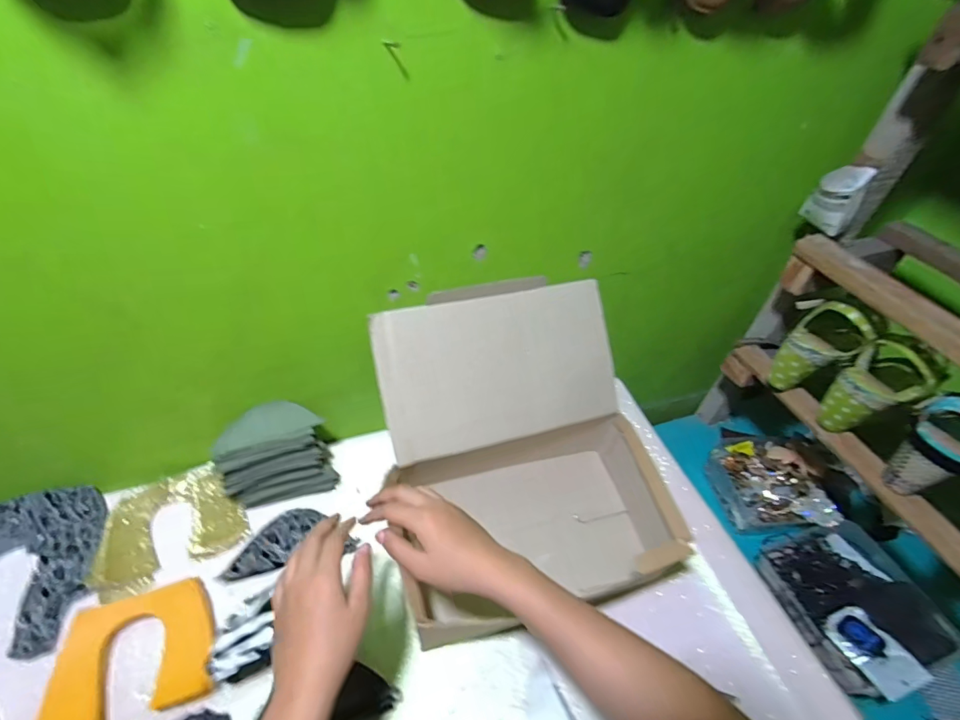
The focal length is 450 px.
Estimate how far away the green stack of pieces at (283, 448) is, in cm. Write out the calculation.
Opposite edges: (214, 465), (329, 440)
Actual size ≈ 16.2 cm
Size in the image = √((329 - 214)² + (465 - 440)²) = 118 px
Depth = focal length · actual size / size in the image = 450 · 16.2 / 118 = 61.8 cm
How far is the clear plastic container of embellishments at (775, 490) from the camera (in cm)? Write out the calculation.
Opposite edges: (711, 451), (843, 519)
Actual size ≈ 25.9 cm
Size in the image = √((843 - 711)² + (519 - 451)²) = 148 px
Depth = focal length · actual size / size in the image = 450 · 25.9 / 148 = 78.8 cm
